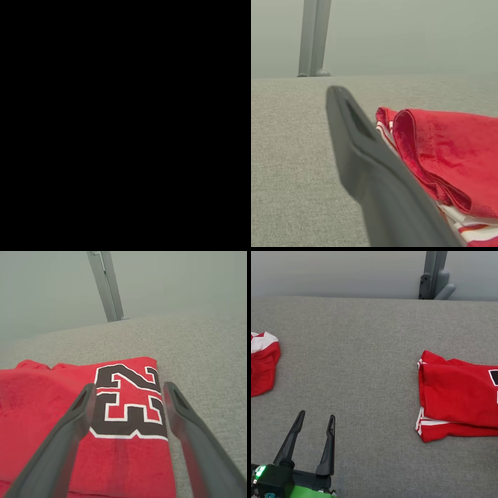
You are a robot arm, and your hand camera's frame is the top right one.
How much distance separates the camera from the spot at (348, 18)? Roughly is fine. 0.84 metres
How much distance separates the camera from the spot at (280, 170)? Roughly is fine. 0.32 metres
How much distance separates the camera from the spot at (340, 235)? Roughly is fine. 0.29 metres
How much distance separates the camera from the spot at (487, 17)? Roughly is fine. 0.99 metres
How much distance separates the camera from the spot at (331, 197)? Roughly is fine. 0.31 metres
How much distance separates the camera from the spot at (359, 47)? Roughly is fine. 0.90 metres
